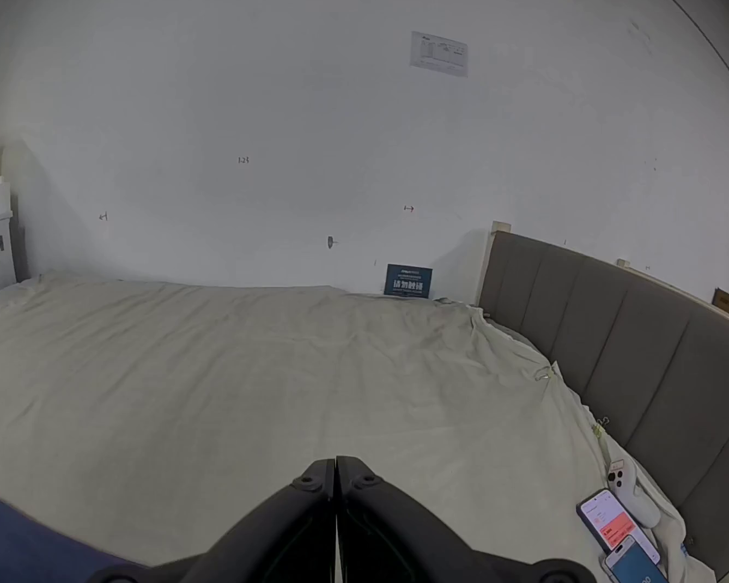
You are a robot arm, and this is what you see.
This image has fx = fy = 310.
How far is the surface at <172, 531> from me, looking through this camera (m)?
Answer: 0.222 m.
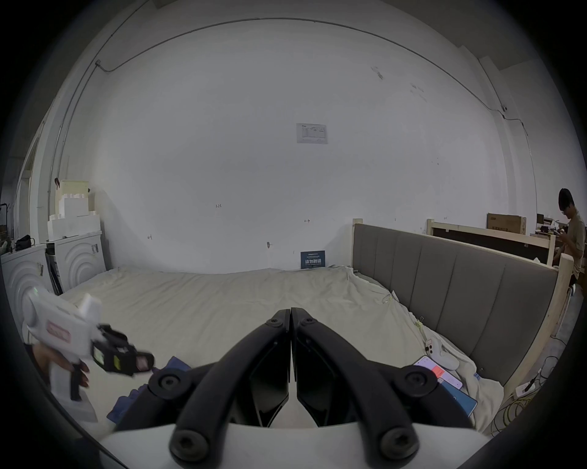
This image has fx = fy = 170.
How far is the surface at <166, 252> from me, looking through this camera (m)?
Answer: 1.115 m.
